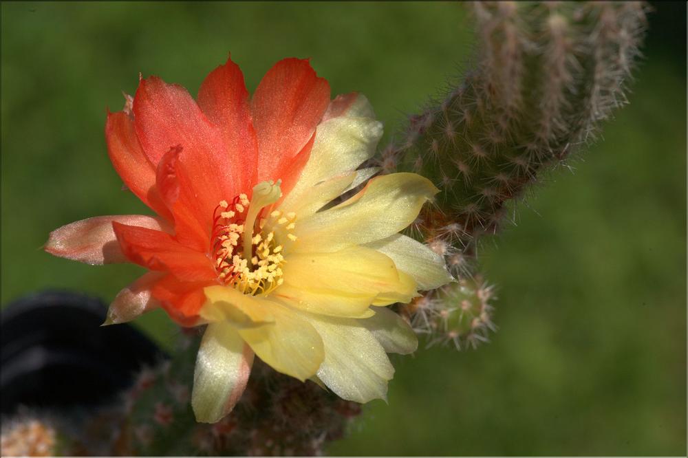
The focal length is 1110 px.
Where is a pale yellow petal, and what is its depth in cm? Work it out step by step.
Position in the image: (365, 214)
Endpoints: (292, 249), (431, 184)
Size in the image = sqrt((431 - 292)^2 + (249 - 184)^2) = 153 px
Physical size: about 2.4 cm
Distance from the camera = focal length * physical size / size in the image = 1110 * 2.4 / 153 = 17.4 cm
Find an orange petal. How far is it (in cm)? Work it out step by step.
Position in the image: (195, 142)
Endpoints: (143, 80), (221, 199)
Size in the image = sqrt((221 - 143)^2 + (199 - 80)^2) = 142 px
Physical size: about 2.1 cm
Distance from the camera = focal length * physical size / size in the image = 1110 * 2.1 / 142 = 16.4 cm
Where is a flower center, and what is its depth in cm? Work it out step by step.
Position in the image: (252, 239)
Endpoints: (245, 293), (259, 183)
Size in the image = sqrt((259 - 245)^2 + (293 - 183)^2) = 111 px
Physical size: about 1.8 cm
Distance from the camera = focal length * physical size / size in the image = 1110 * 1.8 / 111 = 18.0 cm
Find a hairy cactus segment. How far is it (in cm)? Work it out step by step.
Position in the image: (454, 314)
Endpoints: (411, 322), (492, 307)
Size in the image = sqrt((492 - 411)^2 + (322 - 307)^2) = 82 px
Physical size: about 1.5 cm
Distance from the camera = focal length * physical size / size in the image = 1110 * 1.5 / 82 = 20.3 cm
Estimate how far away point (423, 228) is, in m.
0.182
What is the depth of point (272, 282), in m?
0.176
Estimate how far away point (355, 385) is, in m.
0.163
